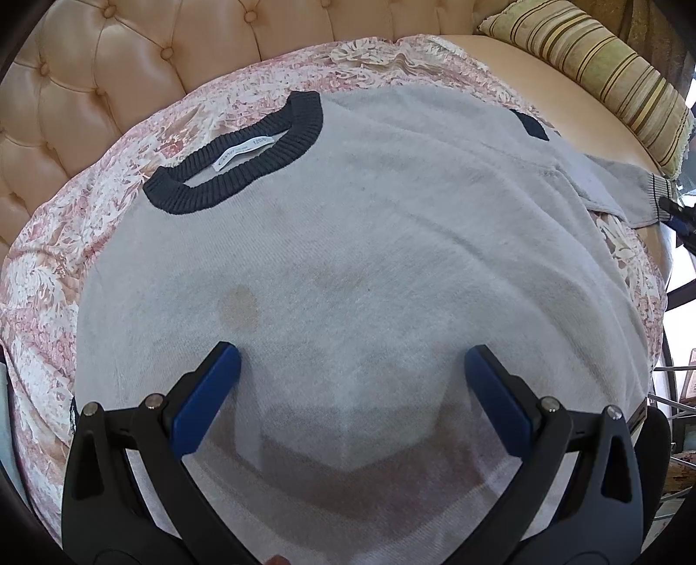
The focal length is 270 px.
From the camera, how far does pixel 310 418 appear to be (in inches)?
3.95

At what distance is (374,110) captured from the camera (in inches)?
6.92

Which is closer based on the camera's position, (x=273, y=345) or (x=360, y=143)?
(x=273, y=345)

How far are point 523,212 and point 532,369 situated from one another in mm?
92

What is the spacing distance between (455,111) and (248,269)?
19.6 cm

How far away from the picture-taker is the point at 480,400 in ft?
0.298

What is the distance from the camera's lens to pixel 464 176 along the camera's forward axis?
148 mm

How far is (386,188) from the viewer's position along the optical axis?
0.144 metres

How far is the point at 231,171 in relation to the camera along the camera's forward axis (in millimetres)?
150

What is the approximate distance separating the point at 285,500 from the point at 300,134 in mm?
211

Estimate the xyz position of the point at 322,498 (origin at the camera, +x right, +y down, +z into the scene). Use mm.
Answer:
(-12, 95, 86)

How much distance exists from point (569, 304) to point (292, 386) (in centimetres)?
14.8

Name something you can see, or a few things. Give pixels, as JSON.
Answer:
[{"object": "floral throw", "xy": [52, 244]}, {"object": "tufted sofa", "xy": [108, 78]}]

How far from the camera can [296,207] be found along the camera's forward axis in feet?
0.459

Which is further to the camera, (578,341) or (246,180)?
(246,180)

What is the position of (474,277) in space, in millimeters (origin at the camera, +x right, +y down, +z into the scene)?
(60, 0, 122)

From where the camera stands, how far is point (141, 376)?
0.334 feet
